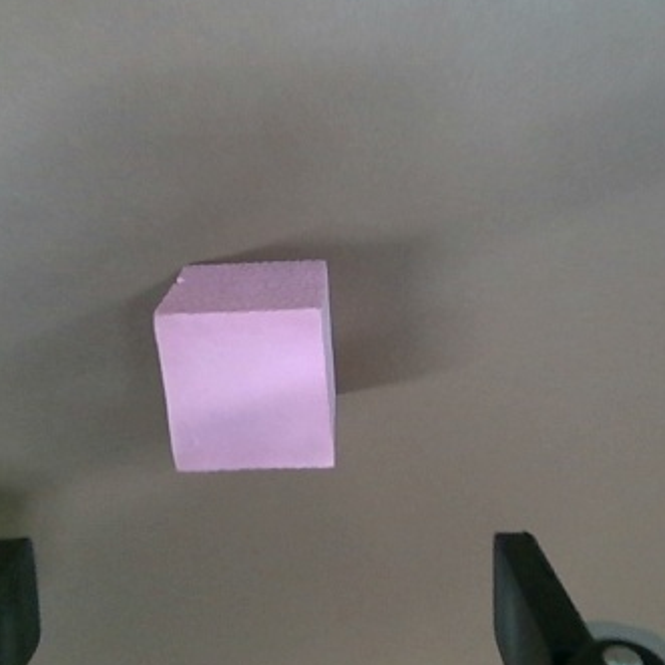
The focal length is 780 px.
<question>fingertips to the pink block under 20 cm?</question>
<answer>Yes.</answer>
